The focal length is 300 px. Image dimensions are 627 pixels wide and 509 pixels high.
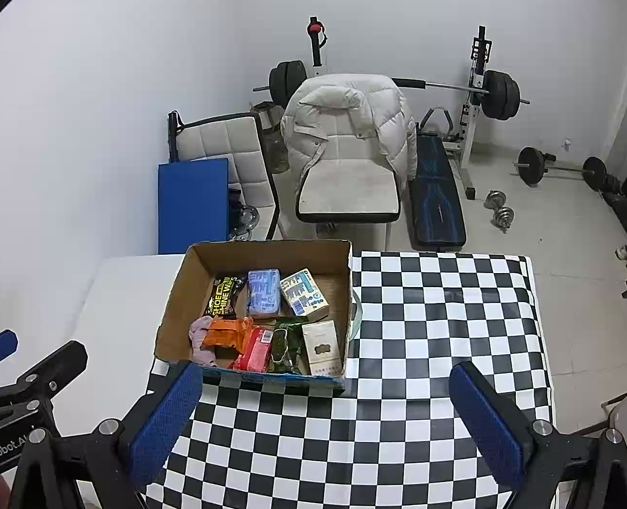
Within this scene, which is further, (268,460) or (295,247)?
(295,247)

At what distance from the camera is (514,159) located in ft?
6.483

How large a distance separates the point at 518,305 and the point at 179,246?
1.149 metres

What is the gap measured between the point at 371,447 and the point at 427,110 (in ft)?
6.990

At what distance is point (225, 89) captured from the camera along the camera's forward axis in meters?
1.489

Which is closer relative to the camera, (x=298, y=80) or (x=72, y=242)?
(x=72, y=242)

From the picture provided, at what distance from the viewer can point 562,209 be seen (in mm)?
1618

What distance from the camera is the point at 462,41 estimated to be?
1402 millimetres

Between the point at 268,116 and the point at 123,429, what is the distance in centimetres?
211.0

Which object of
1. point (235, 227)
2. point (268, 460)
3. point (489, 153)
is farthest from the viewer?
point (489, 153)

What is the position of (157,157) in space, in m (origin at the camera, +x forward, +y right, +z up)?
(1.046, -0.636, 0.405)

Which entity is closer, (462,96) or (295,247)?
(295,247)

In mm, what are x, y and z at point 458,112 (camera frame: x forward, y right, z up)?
(1807, 1044, 1068)

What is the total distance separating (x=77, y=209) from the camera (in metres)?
0.687

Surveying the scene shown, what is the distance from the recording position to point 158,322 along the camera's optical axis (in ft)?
2.068

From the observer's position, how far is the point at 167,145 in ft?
3.599

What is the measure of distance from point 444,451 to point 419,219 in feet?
4.341

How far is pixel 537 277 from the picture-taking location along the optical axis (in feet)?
4.359

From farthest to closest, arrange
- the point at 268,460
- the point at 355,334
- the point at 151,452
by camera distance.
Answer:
the point at 355,334, the point at 268,460, the point at 151,452

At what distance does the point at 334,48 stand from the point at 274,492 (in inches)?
86.50

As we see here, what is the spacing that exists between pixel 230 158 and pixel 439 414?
44.96 inches

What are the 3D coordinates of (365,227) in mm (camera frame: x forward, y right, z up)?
(1703, 304, 159)

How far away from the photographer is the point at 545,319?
117.1 centimetres
